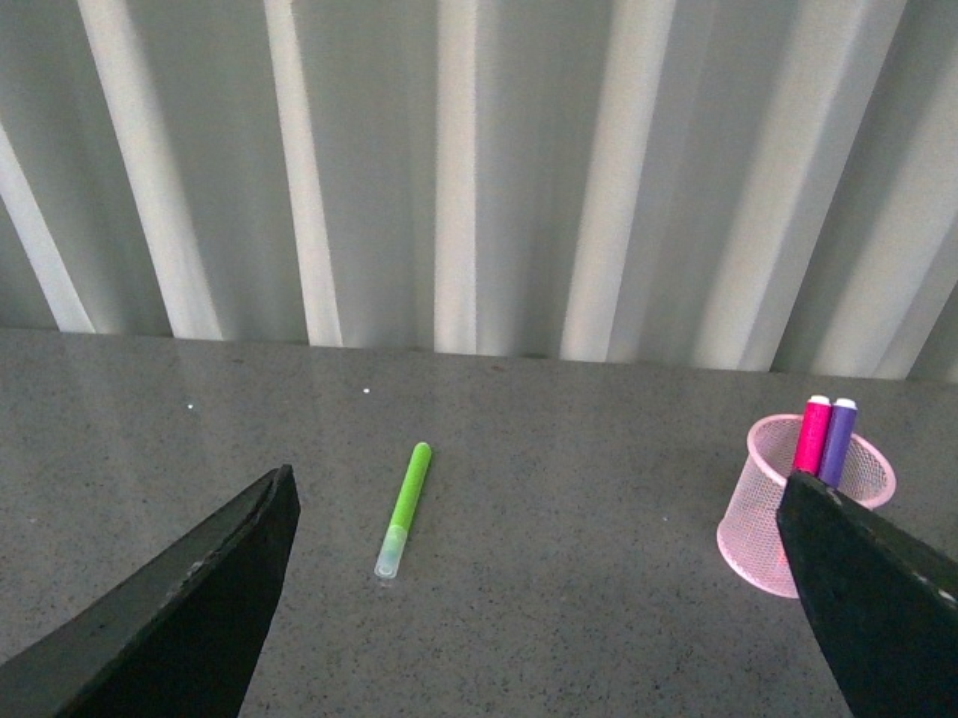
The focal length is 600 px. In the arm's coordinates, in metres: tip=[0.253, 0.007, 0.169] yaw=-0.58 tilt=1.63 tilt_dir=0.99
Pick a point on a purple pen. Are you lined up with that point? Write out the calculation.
Purple pen: pixel (843, 410)
Spot straight below the gripper: below the picture
Gap right in the picture ≈ 0.225 m
Gap up in the picture ≈ 0.240 m
Picture right, in the arm's axes = (cos(yaw), sin(yaw)) = (cos(-0.58), sin(-0.58)) = (0.836, -0.548)
Picture up, in the arm's axes = (-sin(yaw), cos(yaw)) = (0.548, 0.836)
Move = gap right * picture right + gap up * picture up = 0.225 * (0.836, -0.548) + 0.240 * (0.548, 0.836) = (0.320, 0.077) m
Target = tip + move = (0.253, 0.007) + (0.320, 0.077) = (0.573, 0.084) m
Distance to move = sqrt(0.320^2 + 0.077^2) = 0.329 m
Lined up (within 0.02 m)? 0.329 >= 0.02, so no
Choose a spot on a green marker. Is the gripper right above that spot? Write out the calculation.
Green marker: pixel (386, 564)
Spot straight below the gripper: below the picture
Gap right in the picture ≈ -0.066 m
Gap up in the picture ≈ 0.234 m
Picture right, in the arm's axes = (cos(yaw), sin(yaw)) = (cos(-0.58), sin(-0.58)) = (0.836, -0.548)
Picture up, in the arm's axes = (-sin(yaw), cos(yaw)) = (0.548, 0.836)
Move = gap right * picture right + gap up * picture up = -0.066 * (0.836, -0.548) + 0.234 * (0.548, 0.836) = (0.073, 0.232) m
Target = tip + move = (0.253, 0.007) + (0.073, 0.232) = (0.326, 0.239) m
Distance to move = sqrt(0.073^2 + 0.232^2) = 0.243 m
Lined up (within 0.02 m)? 0.243 >= 0.02, so no
